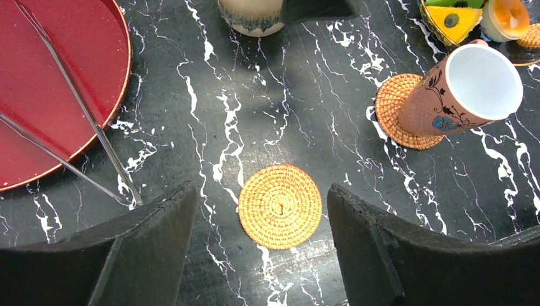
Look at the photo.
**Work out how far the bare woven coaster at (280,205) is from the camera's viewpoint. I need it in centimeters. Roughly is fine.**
The bare woven coaster at (280,205) sits about 32 cm away.

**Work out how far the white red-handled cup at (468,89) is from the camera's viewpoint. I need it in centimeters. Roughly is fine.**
The white red-handled cup at (468,89) sits about 28 cm away.

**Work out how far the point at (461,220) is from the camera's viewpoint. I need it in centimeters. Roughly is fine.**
The point at (461,220) sits about 35 cm away.

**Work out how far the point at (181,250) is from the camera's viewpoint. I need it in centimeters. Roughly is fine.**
The point at (181,250) sits about 12 cm away.

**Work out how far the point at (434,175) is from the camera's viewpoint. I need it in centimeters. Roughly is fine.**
The point at (434,175) sits about 36 cm away.

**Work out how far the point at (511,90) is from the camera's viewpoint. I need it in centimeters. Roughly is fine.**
The point at (511,90) sits about 27 cm away.

